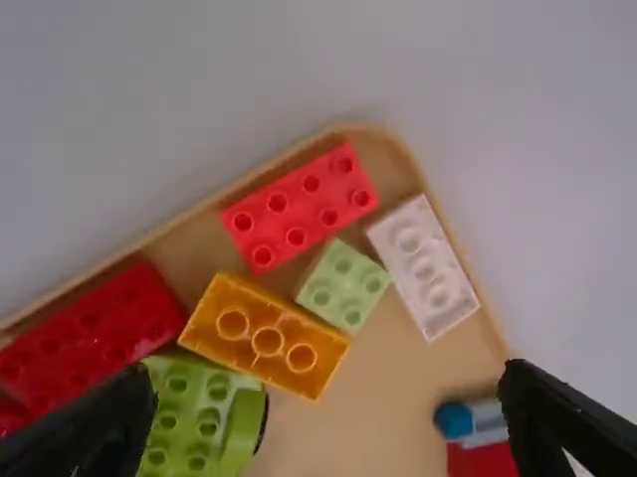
the red brick at (300, 208) depth from viewpoint:
16.7cm
distance camera to the surface at (230, 355):
15.8cm
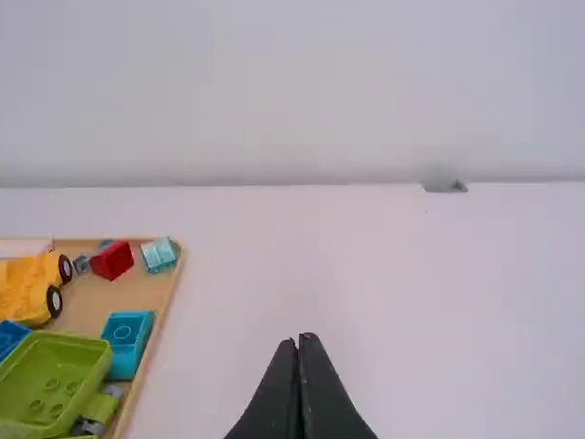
the surface at (138, 417) depth from viewpoint:
26.4cm
distance camera to the red block at (112, 261):
37.7cm
